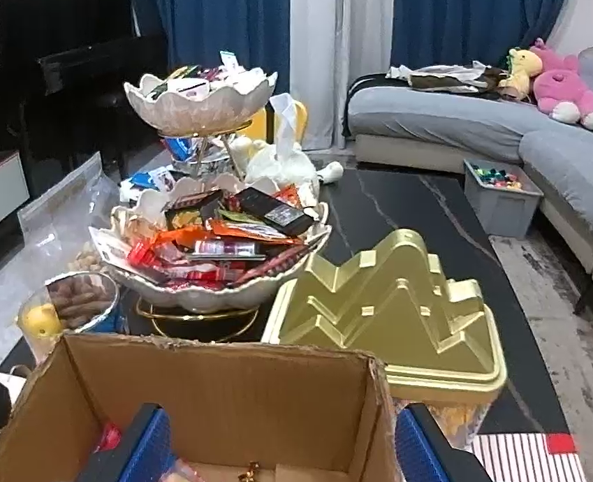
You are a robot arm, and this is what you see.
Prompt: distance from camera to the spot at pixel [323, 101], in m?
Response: approx. 2.45 meters

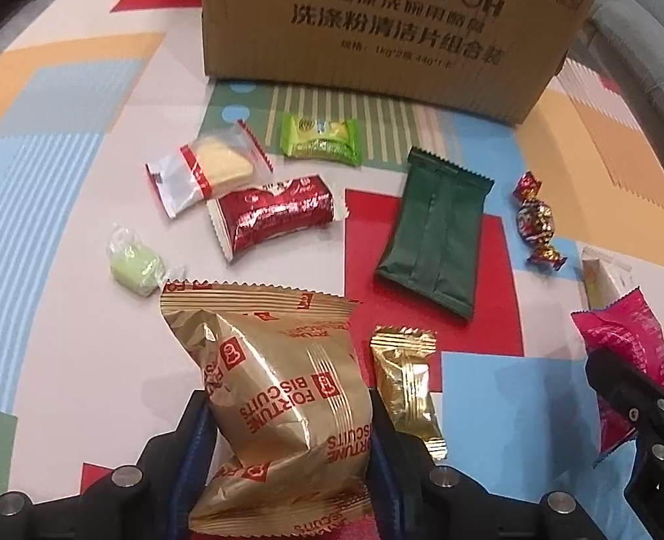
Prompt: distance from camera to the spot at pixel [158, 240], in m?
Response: approx. 0.18 meters

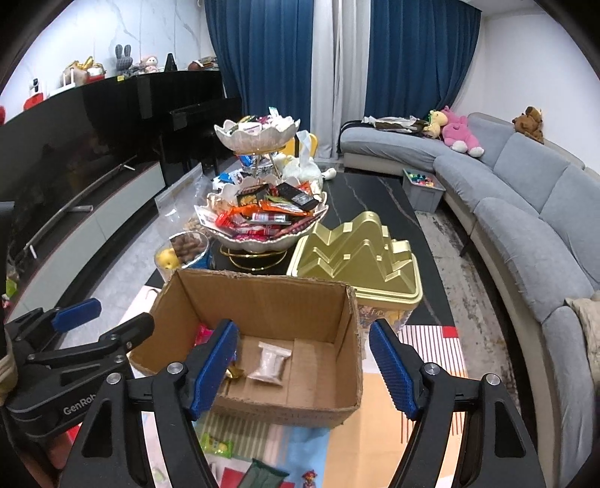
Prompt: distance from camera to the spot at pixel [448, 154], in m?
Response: approx. 1.41 meters

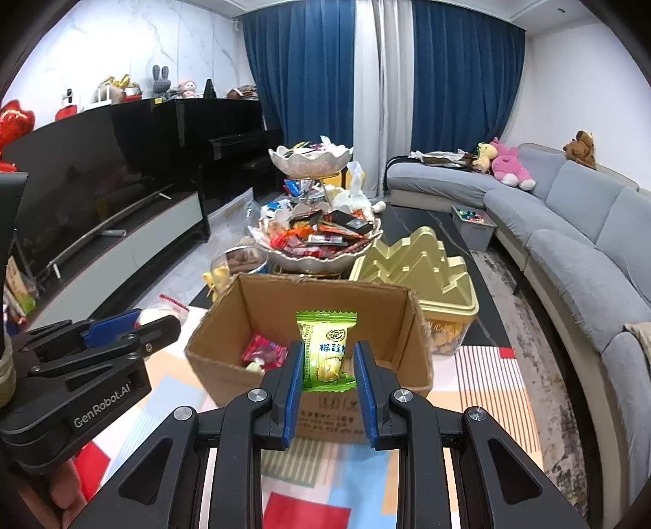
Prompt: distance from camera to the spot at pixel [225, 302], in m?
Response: approx. 0.29 meters

